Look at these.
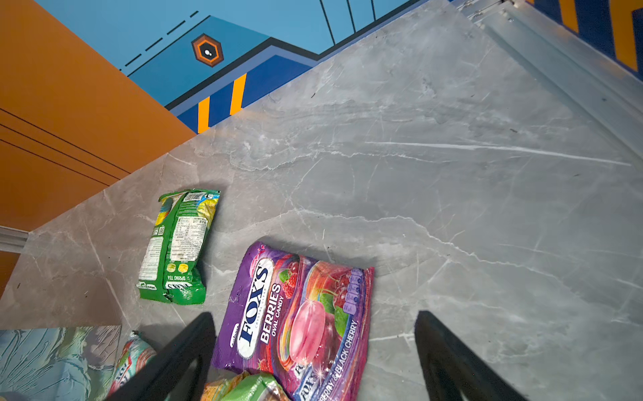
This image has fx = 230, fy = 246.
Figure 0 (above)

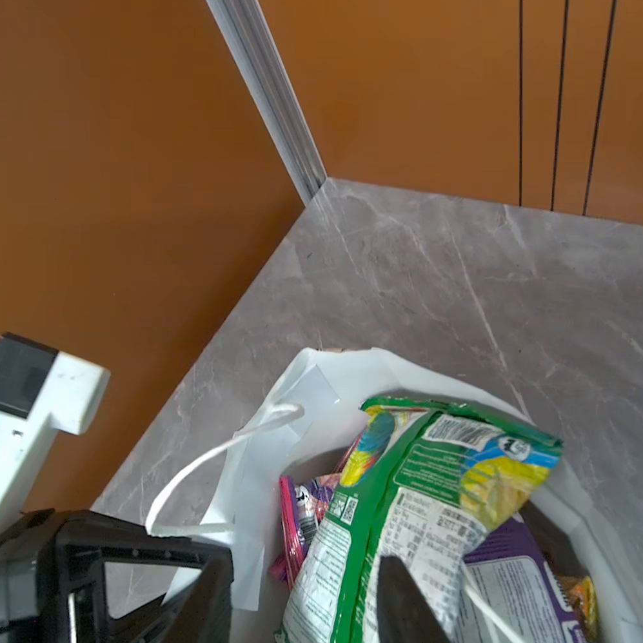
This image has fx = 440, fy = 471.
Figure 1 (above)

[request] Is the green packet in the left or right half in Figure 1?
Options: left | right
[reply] right
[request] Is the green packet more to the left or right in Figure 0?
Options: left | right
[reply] left
